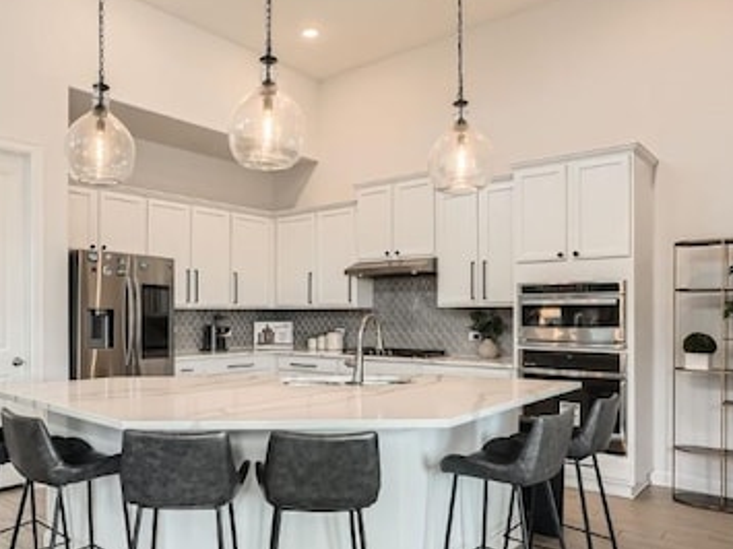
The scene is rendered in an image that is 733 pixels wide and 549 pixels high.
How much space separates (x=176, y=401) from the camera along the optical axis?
2684 mm

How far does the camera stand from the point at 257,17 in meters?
5.57

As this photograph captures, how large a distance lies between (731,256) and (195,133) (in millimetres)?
4373

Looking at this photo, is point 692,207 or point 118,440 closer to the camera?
point 118,440

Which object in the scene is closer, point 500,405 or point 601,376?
point 500,405

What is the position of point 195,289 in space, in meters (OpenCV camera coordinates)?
(-1.63, 0.15, 5.91)

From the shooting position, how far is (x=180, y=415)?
2.34m

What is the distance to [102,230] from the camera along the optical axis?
5155 mm

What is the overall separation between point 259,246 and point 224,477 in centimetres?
465

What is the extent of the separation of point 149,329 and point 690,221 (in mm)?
4156

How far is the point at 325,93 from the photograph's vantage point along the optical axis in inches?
276

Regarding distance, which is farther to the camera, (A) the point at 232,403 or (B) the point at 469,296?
(B) the point at 469,296

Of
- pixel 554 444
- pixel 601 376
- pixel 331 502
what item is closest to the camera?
pixel 331 502

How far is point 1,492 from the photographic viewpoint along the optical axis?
164 inches

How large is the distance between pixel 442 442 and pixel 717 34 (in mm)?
3761

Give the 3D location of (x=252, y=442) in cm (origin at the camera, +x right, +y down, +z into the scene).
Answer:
(-47, 70, 257)

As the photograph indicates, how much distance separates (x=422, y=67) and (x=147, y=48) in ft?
8.35

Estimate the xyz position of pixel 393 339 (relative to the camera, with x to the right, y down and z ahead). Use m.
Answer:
(0.24, 0.64, 6.25)

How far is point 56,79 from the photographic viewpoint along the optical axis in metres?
4.54

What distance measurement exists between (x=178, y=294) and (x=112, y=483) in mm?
3178

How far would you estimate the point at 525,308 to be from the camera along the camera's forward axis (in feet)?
16.2

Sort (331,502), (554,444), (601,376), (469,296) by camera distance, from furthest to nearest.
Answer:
(469,296), (601,376), (554,444), (331,502)

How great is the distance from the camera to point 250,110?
2.96 metres
